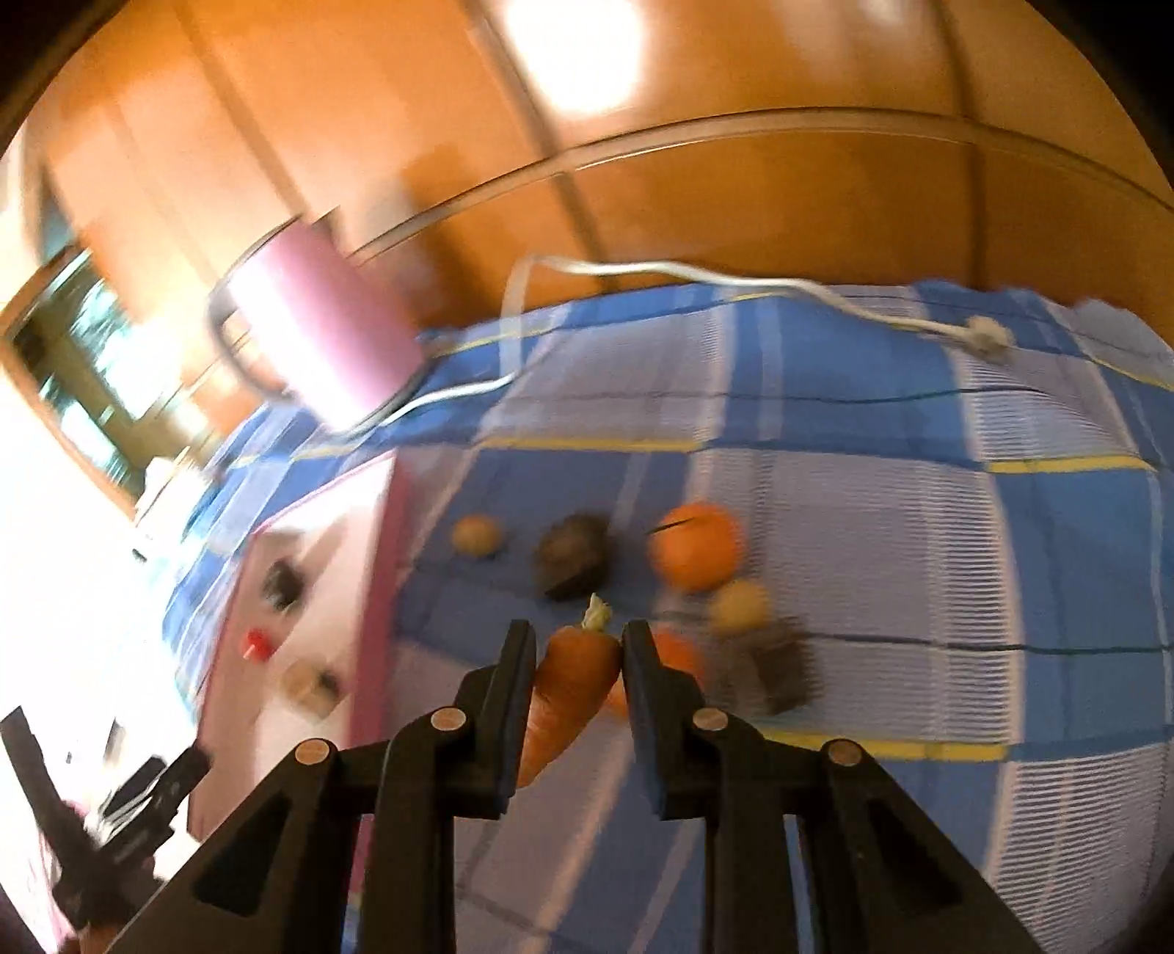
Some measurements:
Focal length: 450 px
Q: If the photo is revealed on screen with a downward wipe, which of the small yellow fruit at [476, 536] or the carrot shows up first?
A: The small yellow fruit.
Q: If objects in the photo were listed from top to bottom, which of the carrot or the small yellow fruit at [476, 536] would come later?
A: The carrot.
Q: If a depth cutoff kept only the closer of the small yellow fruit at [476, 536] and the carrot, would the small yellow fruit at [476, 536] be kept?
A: No.
